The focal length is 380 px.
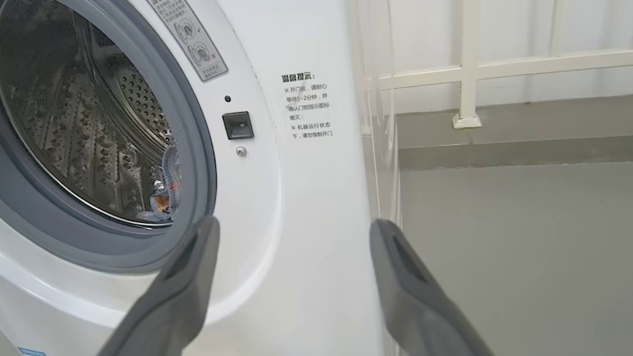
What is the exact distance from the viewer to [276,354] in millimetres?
393

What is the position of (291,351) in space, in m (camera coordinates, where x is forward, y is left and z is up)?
(0.386, 0.025, -0.175)

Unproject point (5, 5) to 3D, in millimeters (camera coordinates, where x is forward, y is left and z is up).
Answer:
(342, 311, 174)

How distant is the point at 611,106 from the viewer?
3.275 feet

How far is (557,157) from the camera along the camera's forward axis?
0.932m

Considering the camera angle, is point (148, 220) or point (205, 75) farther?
point (148, 220)

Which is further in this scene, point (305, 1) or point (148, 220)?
point (148, 220)

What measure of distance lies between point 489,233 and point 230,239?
2.005ft

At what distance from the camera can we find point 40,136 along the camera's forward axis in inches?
19.63

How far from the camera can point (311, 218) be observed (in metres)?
0.294

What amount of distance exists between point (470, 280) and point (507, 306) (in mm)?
73

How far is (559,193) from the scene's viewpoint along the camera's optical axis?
2.839 feet

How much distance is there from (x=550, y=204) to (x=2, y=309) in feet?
3.276

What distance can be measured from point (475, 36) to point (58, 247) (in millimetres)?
891

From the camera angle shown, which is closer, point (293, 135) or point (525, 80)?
point (293, 135)

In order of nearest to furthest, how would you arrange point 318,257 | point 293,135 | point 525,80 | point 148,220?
point 293,135 → point 318,257 → point 148,220 → point 525,80

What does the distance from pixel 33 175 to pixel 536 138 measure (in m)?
0.996

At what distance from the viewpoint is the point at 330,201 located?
11.15 inches

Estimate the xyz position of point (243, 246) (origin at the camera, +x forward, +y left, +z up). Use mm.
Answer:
(347, 67, -63)

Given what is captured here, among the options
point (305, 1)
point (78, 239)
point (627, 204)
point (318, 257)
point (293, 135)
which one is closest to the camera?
point (305, 1)

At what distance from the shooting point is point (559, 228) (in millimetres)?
776

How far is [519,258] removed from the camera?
726 millimetres

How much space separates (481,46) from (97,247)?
0.919 meters
